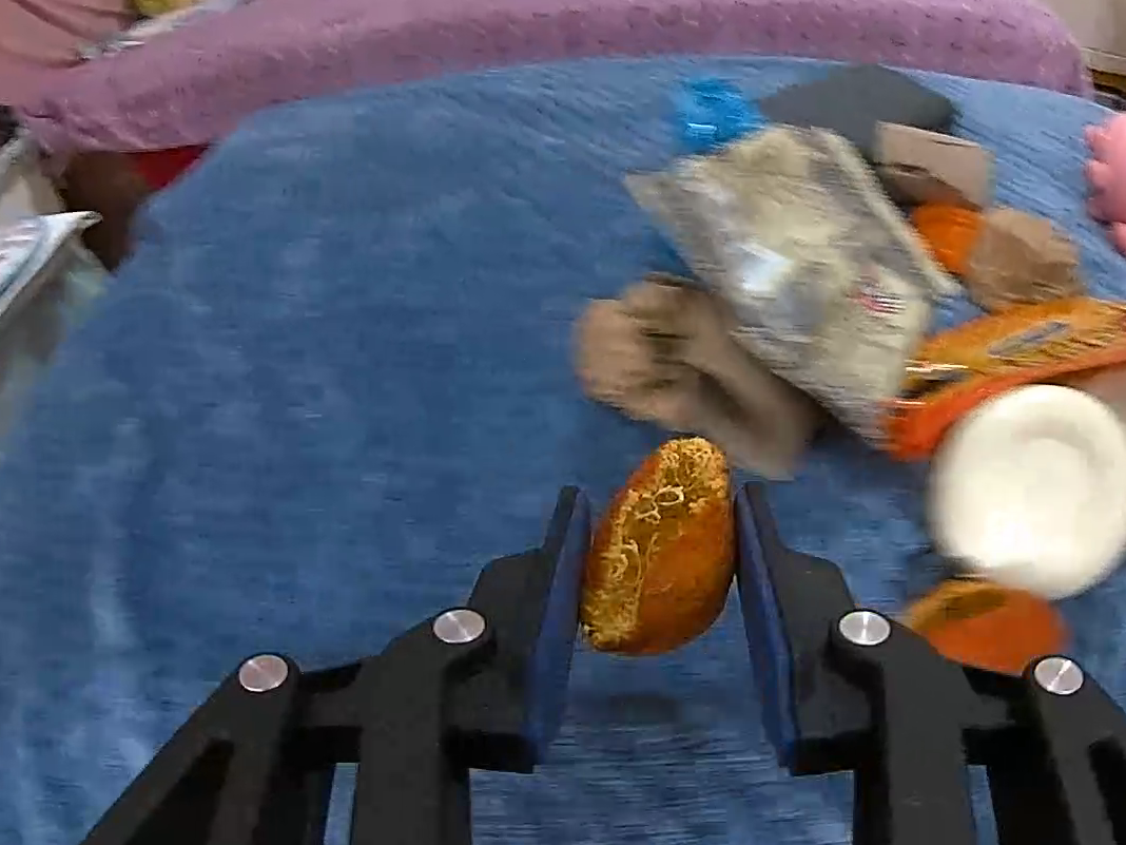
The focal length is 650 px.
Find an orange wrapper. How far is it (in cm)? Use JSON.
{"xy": [1049, 345], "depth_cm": 18.2}
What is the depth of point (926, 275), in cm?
24.7
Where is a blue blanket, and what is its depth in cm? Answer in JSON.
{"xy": [290, 414], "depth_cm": 19.9}
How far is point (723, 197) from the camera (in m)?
0.20
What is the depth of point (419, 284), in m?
0.25
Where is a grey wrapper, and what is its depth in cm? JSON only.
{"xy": [795, 250], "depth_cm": 20.5}
